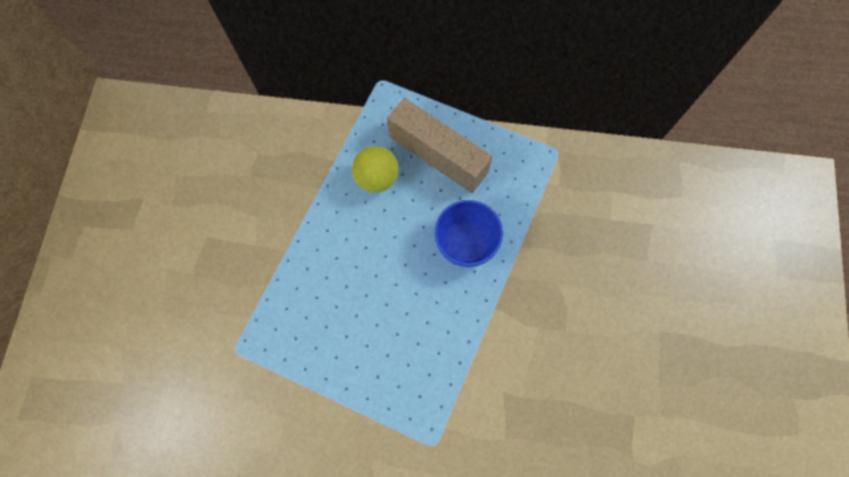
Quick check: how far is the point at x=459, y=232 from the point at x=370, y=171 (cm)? 13 cm
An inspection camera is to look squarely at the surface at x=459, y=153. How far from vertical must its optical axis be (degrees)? 0 deg
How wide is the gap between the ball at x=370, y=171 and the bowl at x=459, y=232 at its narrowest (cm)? 7 cm
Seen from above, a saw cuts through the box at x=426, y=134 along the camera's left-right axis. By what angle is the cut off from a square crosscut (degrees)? 52 deg
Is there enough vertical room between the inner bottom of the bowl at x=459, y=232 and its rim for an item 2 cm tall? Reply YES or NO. YES
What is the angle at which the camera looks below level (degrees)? 73 deg
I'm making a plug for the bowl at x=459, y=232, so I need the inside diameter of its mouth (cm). 8 cm
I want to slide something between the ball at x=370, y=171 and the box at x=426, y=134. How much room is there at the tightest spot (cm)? 3 cm
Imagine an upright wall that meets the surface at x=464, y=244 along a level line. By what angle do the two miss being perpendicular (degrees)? 0 deg
